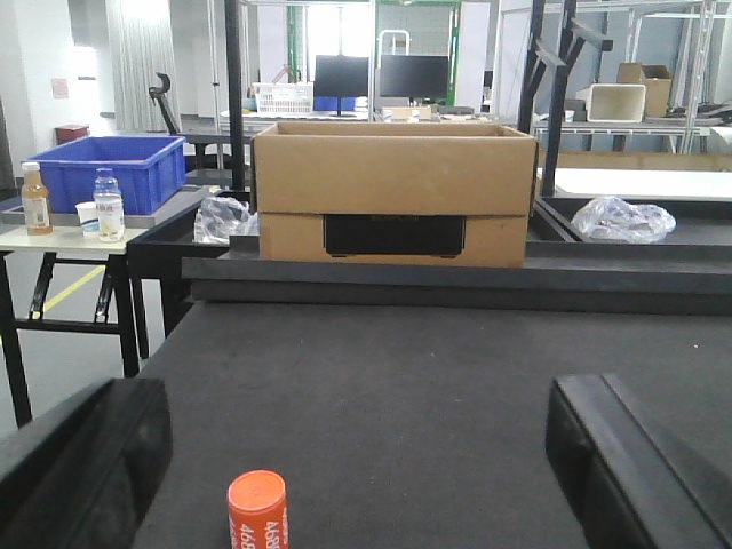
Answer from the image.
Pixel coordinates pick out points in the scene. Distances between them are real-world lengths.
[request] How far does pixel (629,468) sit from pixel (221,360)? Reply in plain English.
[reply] Just about 0.749 m.
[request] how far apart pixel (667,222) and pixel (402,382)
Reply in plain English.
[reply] ~1.220 m
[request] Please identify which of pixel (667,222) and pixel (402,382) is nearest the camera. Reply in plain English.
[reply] Pixel (402,382) is nearer.
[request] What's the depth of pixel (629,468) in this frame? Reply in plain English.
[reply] Approximately 0.082 m.
